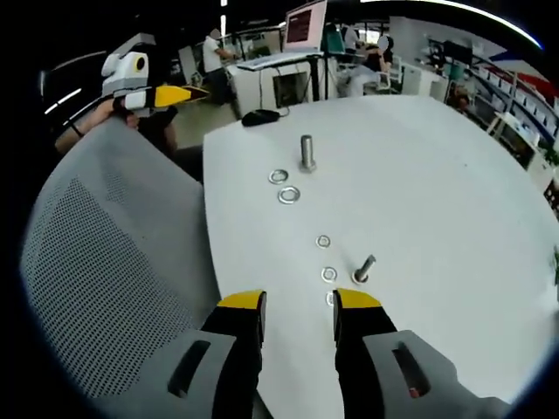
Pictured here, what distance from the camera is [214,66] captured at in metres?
2.623

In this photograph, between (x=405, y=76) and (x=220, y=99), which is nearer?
(x=405, y=76)

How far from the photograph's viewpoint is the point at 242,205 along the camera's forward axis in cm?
29.4

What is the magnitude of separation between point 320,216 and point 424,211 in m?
0.176

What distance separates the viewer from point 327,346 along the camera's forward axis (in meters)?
0.155

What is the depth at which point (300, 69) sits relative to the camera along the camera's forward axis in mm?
1706

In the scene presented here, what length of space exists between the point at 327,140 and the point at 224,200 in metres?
0.258

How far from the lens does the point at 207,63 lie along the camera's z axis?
2517 mm

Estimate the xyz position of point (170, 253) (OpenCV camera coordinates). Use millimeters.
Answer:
(-160, 60, 201)

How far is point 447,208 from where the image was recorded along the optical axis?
243mm

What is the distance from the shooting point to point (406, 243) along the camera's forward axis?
218 mm

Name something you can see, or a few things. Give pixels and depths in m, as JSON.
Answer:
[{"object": "tilted bolt", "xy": [363, 269], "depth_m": 0.173}]

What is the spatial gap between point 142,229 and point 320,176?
0.287 m

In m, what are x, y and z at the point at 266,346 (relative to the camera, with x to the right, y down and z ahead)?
(-0.027, 0.152, 0.159)

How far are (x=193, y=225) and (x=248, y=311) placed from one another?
0.794 ft

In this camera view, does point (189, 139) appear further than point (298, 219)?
Yes

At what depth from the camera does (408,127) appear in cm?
42.8

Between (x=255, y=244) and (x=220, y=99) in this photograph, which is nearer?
(x=255, y=244)
